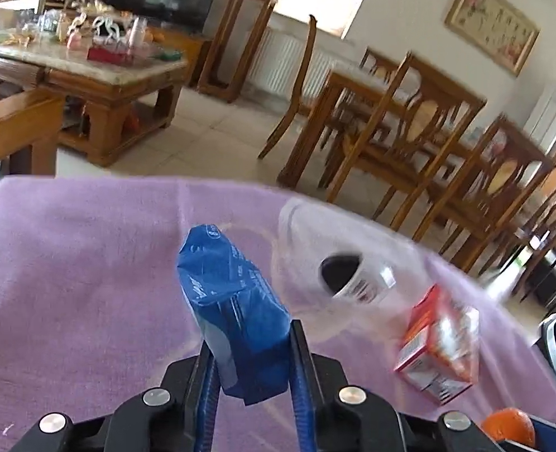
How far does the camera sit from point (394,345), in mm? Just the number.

227

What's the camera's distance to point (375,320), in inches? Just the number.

9.5

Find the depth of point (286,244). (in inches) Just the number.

10.5

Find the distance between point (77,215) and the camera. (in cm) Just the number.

20.2

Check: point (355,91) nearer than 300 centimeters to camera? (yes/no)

yes

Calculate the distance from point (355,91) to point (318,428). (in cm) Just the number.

178.8

